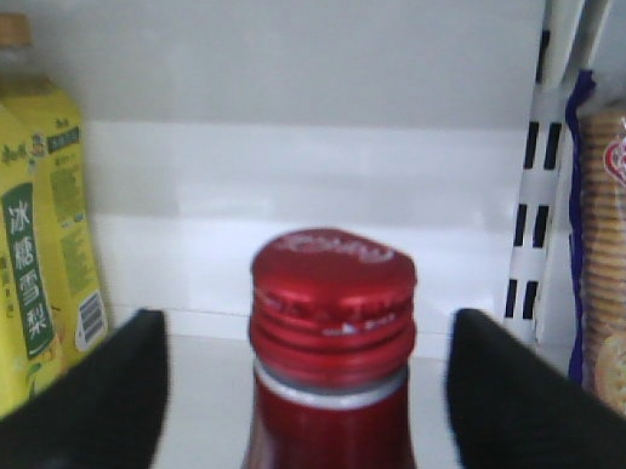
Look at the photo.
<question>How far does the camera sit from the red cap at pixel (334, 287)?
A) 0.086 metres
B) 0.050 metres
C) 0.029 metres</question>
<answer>A) 0.086 metres</answer>
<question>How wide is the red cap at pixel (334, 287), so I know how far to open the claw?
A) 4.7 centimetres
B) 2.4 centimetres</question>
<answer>B) 2.4 centimetres</answer>
